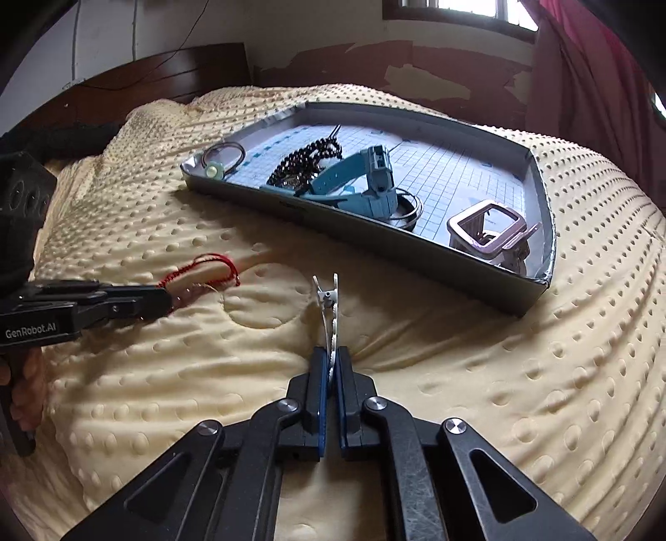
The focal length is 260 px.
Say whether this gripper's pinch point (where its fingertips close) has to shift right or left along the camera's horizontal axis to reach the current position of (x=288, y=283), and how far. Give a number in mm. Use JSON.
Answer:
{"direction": "left", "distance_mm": 23}

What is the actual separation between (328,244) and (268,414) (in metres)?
0.111

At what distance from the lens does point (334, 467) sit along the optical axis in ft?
0.238

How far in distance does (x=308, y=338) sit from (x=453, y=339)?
0.068 meters

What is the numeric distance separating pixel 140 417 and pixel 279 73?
1584mm

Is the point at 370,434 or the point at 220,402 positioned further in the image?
the point at 220,402

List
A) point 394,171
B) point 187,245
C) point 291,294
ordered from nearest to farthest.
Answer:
point 291,294 < point 187,245 < point 394,171

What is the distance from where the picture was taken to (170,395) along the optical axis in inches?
3.86

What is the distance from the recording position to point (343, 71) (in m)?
0.872

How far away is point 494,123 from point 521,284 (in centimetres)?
101.0

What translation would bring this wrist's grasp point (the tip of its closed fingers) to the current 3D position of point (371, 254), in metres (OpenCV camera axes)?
(0.025, -0.058, 0.023)

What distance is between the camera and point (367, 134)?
0.281m

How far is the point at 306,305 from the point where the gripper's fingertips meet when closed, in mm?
31

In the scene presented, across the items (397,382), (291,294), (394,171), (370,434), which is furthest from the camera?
(394,171)

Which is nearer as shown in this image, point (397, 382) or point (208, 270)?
point (397, 382)

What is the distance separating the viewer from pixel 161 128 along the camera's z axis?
0.487 metres

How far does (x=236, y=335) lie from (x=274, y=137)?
31.1cm

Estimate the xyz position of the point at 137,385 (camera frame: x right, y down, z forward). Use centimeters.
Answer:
(-10.2, 5.1, 10.1)

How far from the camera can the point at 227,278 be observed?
0.487 ft

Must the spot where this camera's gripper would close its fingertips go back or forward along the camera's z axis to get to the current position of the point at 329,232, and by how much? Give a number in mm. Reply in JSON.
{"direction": "forward", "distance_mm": 30}

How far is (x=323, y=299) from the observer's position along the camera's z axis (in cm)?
12.9

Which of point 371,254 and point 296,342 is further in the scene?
point 371,254

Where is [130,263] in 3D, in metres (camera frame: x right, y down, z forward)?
(-0.152, -0.021, 0.153)

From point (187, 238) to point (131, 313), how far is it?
0.238 ft

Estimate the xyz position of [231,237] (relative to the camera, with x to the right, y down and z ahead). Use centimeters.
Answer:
(-6.8, -3.6, 16.7)

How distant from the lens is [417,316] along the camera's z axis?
12.0 centimetres

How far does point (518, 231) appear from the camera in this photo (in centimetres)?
12.1
